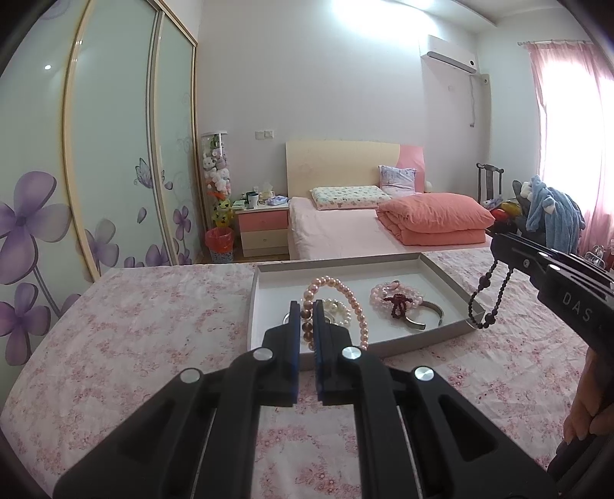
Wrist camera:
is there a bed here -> Yes.
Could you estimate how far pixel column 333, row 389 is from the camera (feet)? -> 0.2
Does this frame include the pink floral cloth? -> Yes.
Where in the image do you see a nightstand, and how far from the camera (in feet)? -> column 263, row 227, 6.8 feet
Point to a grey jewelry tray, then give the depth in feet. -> column 388, row 344, 0.8 feet
